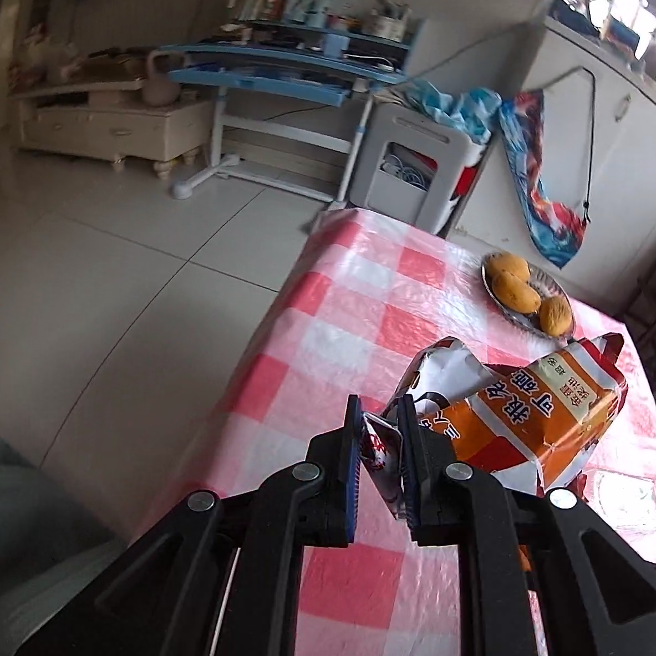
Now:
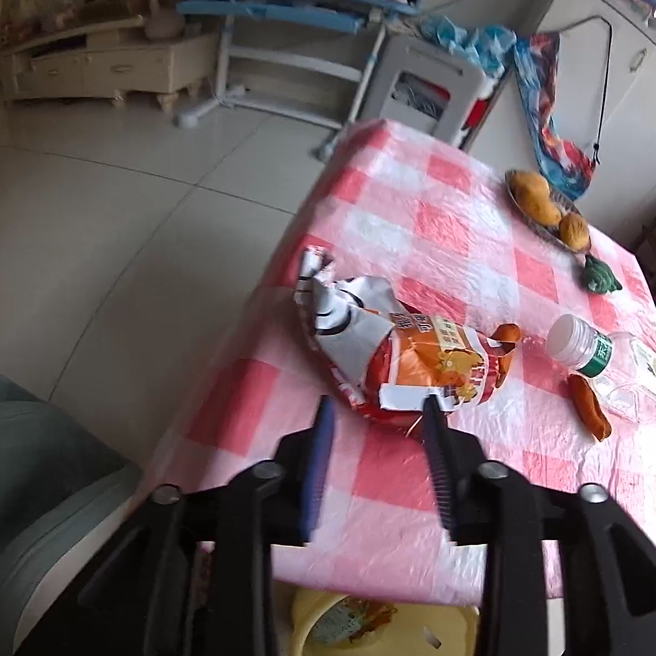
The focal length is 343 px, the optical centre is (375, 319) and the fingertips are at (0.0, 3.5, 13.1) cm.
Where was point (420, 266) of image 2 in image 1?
[378, 382]
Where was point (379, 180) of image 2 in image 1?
[344, 284]
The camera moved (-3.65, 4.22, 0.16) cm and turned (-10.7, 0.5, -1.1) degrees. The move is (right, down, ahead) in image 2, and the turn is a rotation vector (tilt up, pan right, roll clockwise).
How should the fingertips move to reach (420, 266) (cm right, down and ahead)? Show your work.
Match in image 1: (378, 382)
Lens distortion: small
Without the rotation = (378, 382) rotated by (10.7, -0.5, 1.1) degrees = (374, 317)
Shift in y = 317 - 266 = 51 px
Pixels from centre = 317 - 319 = -2 px
Depth = (focal length * move down - pixels from centre * move ahead) / shift = (343 * 4.22 - (-2) * 0.16) / 51 = (1447.46 - (-0.32)) / 51 = 1447.78 / 51 = 28.4 cm
Right of the camera = (x - centre x) * depth / focal length = (420 - 375) * 28.4 / 343 = 3.7 cm
Down from the camera = (y - centre y) * depth / focal length = (266 - 319) * 28.4 / 343 = -4.4 cm
Offset = (right, down, depth) - fingertips = (3.7, -4.4, 28.4) - (0.0, 3.5, 13.1) = (3.7, -7.9, 15.3) cm
Is that point where the fingertips would close? no
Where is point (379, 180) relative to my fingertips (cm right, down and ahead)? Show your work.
Match in image 1: (344, 284)
Lens distortion: small
Without the rotation = (344, 284) rotated by (10.7, -0.5, 1.1) degrees = (341, 217)
Shift in x = 341 - 379 = -38 px
Pixels from centre = 341 - 375 = -34 px
Depth = (focal length * move right - pixels from centre * move ahead) / shift = (343 * (-3.65) - (-34) * 0.16) / (-38) = (-1251.95 - (-5.44)) / (-38) = -1246.51 / (-38) = 32.8 cm
Right of the camera ~ 0.4 cm
Down from the camera ~ -14.1 cm
Offset = (right, down, depth) - fingertips = (0.4, -14.1, 32.8) - (0.0, 3.5, 13.1) = (0.4, -17.6, 19.7) cm
Is that point where the fingertips would close? no
